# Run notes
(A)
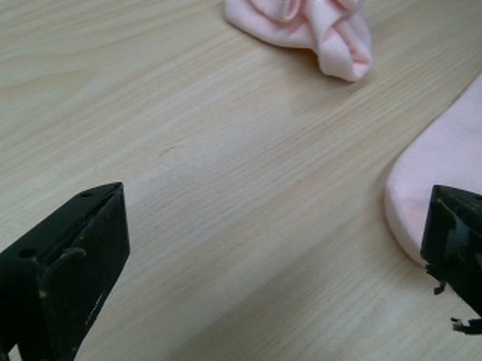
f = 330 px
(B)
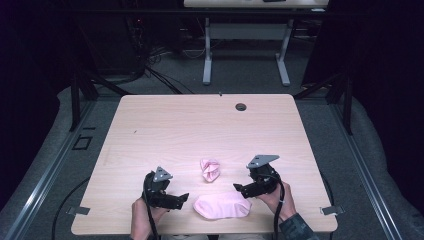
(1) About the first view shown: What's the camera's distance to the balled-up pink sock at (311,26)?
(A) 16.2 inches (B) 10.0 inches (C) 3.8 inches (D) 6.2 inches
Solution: D
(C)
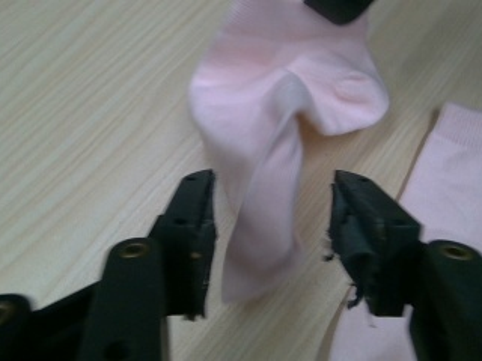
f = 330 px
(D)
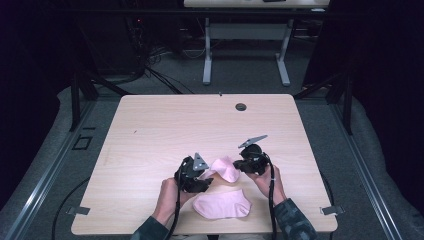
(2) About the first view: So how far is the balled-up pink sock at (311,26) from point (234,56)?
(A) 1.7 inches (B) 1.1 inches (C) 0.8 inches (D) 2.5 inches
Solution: A
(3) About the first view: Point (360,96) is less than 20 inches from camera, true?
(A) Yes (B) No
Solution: A
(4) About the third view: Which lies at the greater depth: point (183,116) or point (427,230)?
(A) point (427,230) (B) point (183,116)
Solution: B
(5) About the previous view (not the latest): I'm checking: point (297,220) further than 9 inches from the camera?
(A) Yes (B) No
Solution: B
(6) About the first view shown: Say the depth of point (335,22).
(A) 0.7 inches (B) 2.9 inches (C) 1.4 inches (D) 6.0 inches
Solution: D
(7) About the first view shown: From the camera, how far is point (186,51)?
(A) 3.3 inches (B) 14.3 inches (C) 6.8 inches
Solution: C
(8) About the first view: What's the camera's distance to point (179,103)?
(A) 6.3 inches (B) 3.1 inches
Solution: A
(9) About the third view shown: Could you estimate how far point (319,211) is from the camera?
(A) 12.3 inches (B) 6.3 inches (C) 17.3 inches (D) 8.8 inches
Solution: B
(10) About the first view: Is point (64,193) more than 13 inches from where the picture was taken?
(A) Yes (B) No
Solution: B
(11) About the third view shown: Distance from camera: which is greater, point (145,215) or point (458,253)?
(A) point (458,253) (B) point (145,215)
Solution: B
